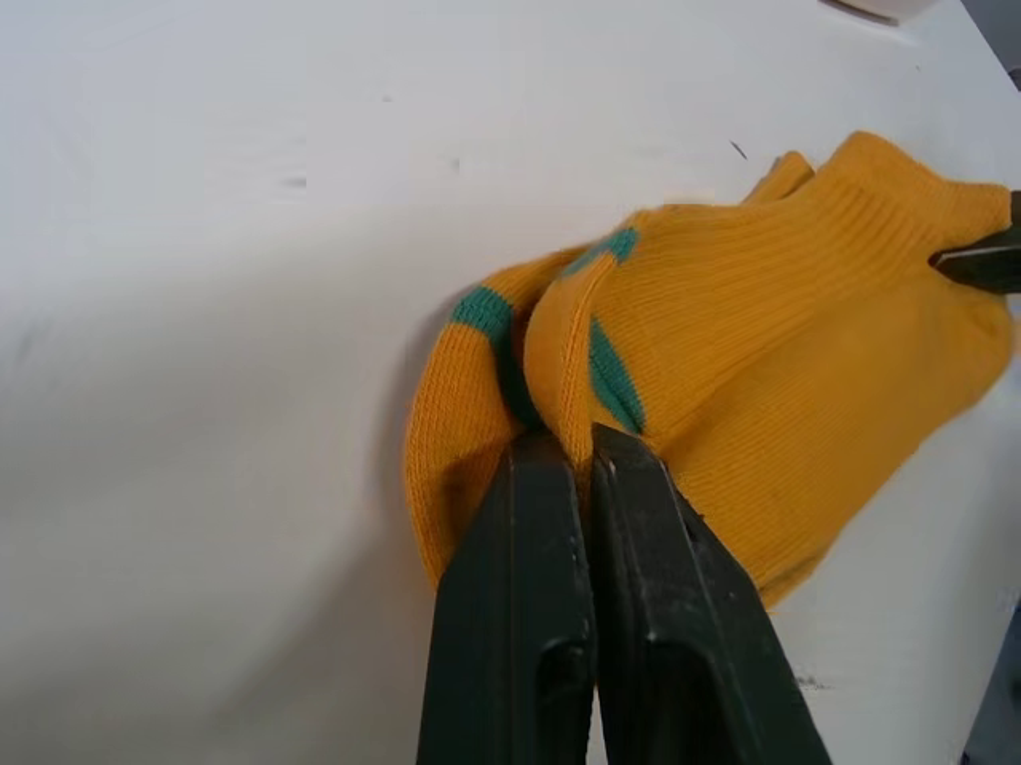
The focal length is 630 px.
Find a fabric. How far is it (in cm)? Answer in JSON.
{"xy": [782, 341], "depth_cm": 14.8}
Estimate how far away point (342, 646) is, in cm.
8.5
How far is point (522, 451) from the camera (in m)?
0.085
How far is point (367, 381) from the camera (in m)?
0.102
